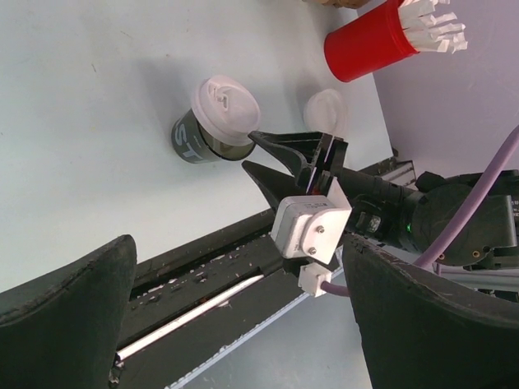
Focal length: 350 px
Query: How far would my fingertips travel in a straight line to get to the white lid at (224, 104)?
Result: 27.3cm
